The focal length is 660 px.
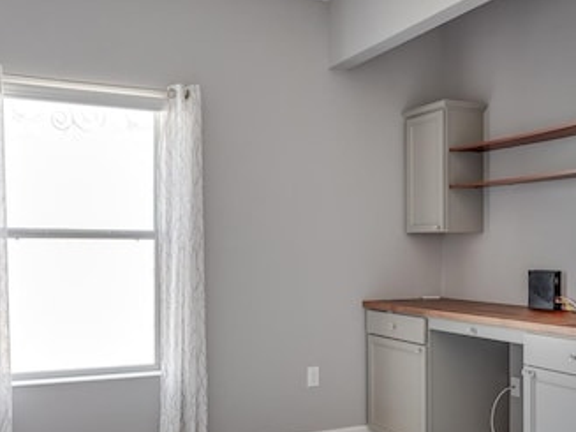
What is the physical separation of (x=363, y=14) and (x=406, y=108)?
0.81 metres

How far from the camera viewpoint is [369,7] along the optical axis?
147 inches

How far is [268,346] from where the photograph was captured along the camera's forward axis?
12.7 feet

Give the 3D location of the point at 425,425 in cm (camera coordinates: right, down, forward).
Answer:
(75, 116, 362)

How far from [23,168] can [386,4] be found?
2091mm

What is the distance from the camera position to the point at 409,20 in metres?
3.36

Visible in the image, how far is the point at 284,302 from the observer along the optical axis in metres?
3.93

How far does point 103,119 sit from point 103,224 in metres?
0.57

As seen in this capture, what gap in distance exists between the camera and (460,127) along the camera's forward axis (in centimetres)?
407

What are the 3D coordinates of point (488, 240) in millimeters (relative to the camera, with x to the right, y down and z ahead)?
(1222, 154, 4080)

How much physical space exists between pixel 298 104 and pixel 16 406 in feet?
7.61

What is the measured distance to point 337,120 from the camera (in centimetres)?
414

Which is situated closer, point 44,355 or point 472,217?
point 44,355

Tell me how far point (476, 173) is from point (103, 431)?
2.66 meters

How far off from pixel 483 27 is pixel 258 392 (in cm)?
264

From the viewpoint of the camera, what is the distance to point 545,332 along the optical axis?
2840mm

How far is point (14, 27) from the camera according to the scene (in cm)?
328

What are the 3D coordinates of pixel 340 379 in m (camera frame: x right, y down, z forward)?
(0.33, 1.02, 4.08)

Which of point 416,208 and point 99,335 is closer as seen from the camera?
point 99,335

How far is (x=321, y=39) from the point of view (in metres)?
4.12

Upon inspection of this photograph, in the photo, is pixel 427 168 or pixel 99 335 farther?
pixel 427 168
